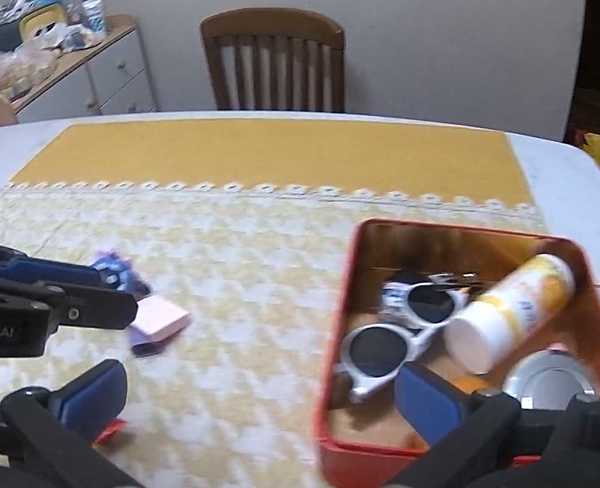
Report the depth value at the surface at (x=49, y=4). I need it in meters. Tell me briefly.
Approximately 0.955 m.
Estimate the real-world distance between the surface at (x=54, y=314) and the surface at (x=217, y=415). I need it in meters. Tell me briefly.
Somewhere around 0.159 m.
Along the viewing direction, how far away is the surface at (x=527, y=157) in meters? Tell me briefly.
Roughly 0.509 m from the viewpoint.
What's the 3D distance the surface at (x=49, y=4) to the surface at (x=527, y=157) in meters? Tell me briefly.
Around 1.160 m.
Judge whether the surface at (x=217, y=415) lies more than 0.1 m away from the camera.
yes
